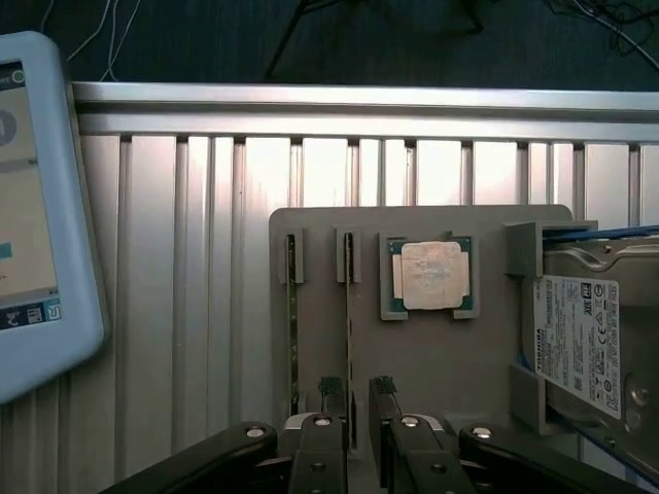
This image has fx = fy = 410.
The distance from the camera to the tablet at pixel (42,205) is 24.9 cm.
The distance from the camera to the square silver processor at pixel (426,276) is 26.0 cm.
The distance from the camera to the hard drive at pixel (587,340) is 19.9 cm.
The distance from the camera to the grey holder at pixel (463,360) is 27.3 cm.
